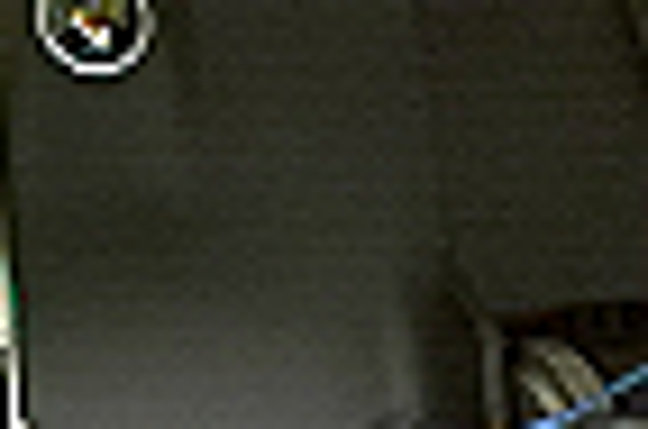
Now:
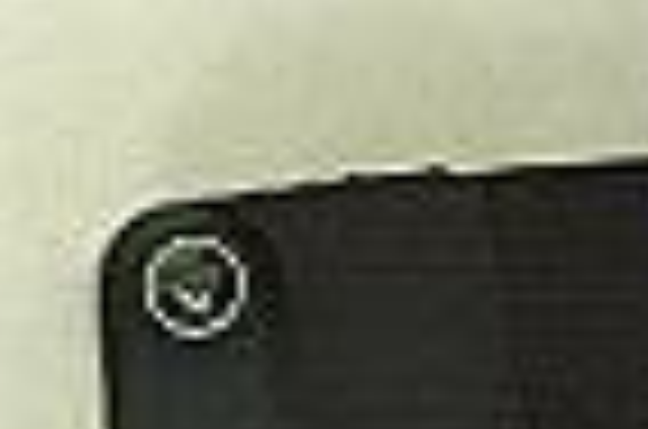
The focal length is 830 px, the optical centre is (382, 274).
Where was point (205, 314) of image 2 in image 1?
[105, 51]
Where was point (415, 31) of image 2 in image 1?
out of view
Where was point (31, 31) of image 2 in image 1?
out of view
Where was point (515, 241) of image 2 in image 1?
[435, 17]
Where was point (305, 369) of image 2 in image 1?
[214, 121]
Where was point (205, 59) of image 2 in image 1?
out of view
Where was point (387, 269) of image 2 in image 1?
[304, 24]
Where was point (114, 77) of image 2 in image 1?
out of view
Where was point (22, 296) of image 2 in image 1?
out of view
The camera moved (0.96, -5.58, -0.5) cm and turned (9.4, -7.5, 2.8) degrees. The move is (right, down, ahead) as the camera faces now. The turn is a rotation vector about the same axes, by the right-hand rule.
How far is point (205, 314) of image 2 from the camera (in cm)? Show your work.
In image 1: (105, 51)
Lens distortion: small
Corrected for the turn = (105, 51) rotated by (-9.4, 7.5, -2.8) degrees = (221, 207)
Shift in y = 207 - 314 = -107 px
Pixels from centre = 207 - 274 = -67 px
Depth = (focal length × move down - pixels from centre × move ahead) / shift = (830 × (-5.58) - (-67) × (-0.5)) / (-107) = (-4631.4 - 33.5) / (-107) = -4664.9 / (-107) = 43.6 cm
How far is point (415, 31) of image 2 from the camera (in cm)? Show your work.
In image 1: out of view, so can't triangulate
Depth by eye ≈ 80.6 cm
